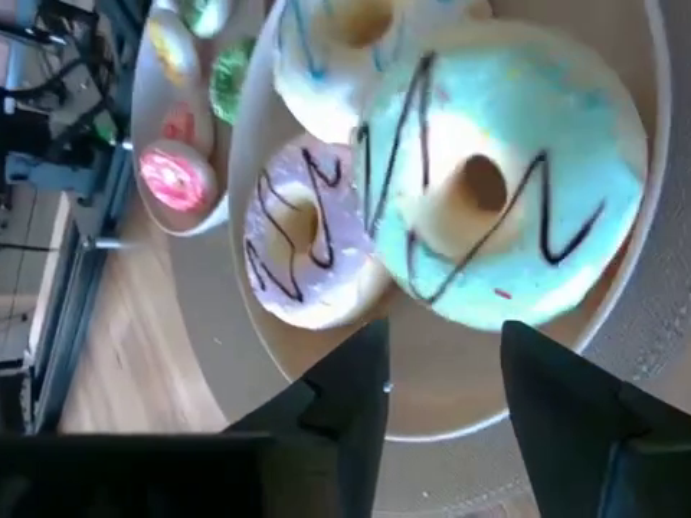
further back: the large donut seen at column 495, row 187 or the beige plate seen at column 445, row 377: The beige plate.
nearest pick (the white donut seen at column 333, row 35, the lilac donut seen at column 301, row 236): The white donut.
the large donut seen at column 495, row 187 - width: 0.08 metres.
